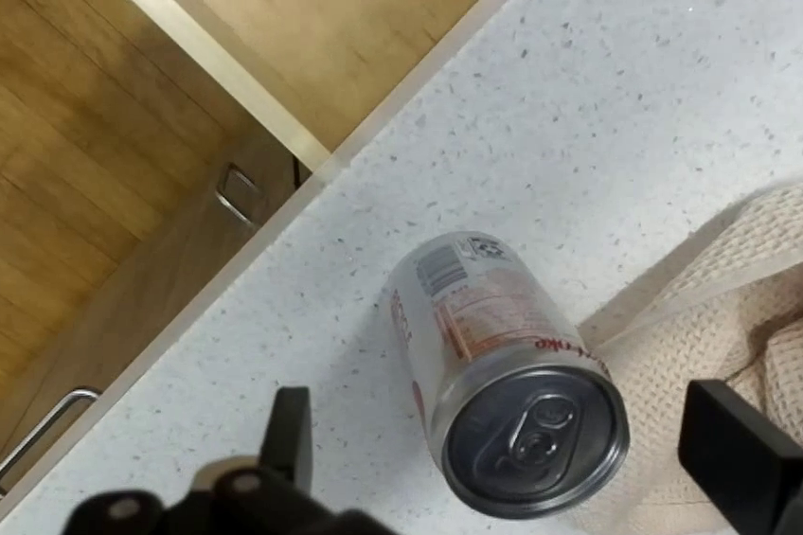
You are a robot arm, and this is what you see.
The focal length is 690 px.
How wide do my fingers need to spread to hold the can at (518,401)?
A: 4 inches B: 2 inches
Answer: B
What's the camera depth reading for the can at (518,401)?
A: 7 inches B: 12 inches
Answer: A
